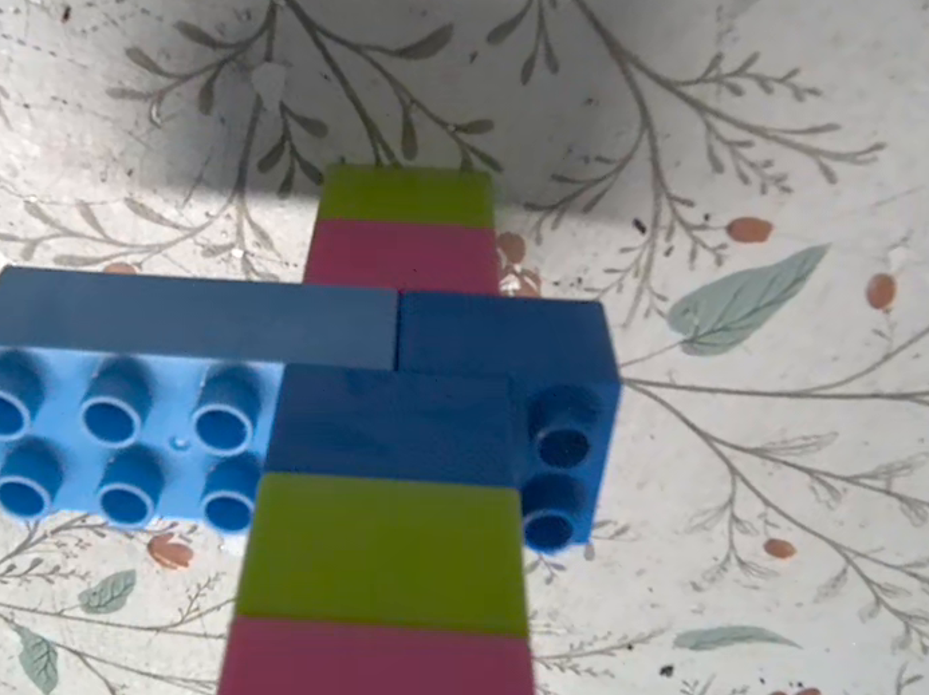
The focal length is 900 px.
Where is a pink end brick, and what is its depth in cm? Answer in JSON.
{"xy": [397, 256], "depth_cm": 15.2}
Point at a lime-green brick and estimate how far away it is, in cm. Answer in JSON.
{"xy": [370, 552], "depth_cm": 10.2}
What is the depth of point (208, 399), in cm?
12.4
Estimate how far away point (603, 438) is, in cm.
13.3
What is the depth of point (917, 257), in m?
0.177
